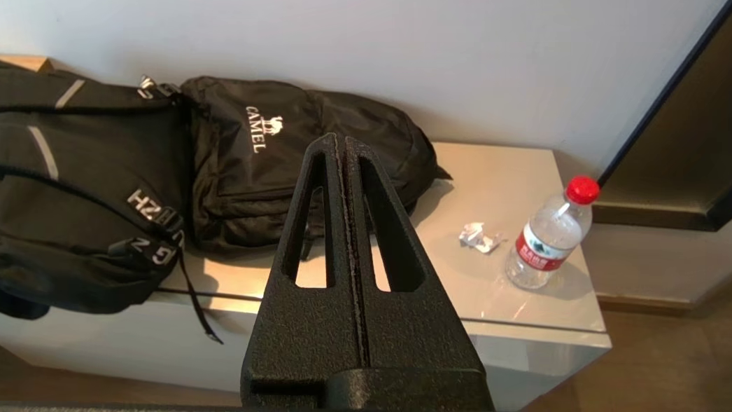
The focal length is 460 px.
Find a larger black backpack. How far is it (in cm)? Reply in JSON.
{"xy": [24, 165], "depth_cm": 52.6}
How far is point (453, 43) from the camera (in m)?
0.692
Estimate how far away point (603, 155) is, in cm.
83.3
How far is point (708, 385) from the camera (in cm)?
109.1
